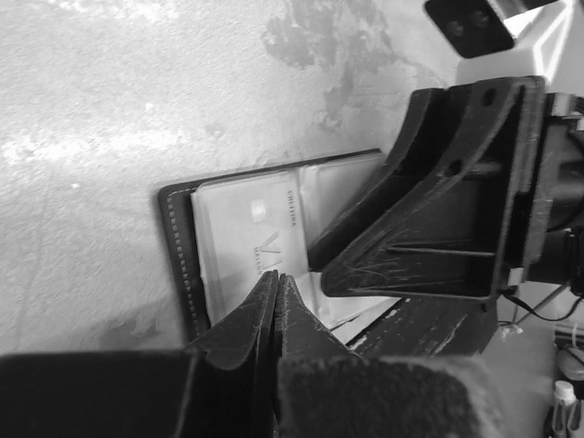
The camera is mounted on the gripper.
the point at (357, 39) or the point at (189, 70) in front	The point at (189, 70).
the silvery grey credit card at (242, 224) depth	0.159 m.
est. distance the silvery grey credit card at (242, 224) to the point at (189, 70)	0.069 m.
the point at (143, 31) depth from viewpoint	0.137 m.
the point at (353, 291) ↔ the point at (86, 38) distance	0.146 m.
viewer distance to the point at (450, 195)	0.158 m.
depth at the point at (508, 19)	0.162 m.
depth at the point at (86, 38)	0.123 m.
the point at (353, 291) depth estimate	0.166 m.
